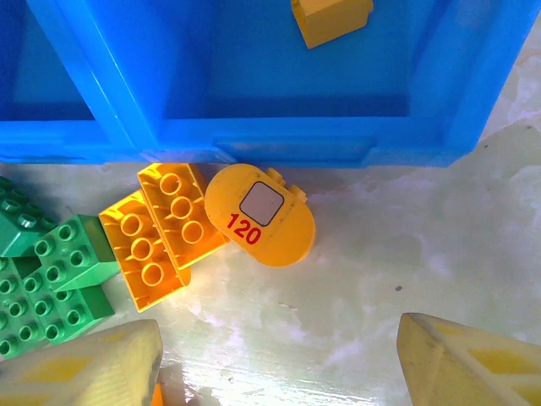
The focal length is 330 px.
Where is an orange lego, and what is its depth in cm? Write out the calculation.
Position in the image: (150, 275)
Endpoints: (113, 205), (167, 296)
Size in the image = √((167 − 113)² + (296 − 205)²) = 106 px
True size ≈ 6.3 cm
Depth = focal length × true size ÷ size in the image = 330 × 6.3 ÷ 106 = 19.6 cm
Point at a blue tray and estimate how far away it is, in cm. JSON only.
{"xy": [201, 80], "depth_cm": 20.2}
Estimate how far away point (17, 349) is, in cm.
19.5
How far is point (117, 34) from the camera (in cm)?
12.6
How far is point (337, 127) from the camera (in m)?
0.146
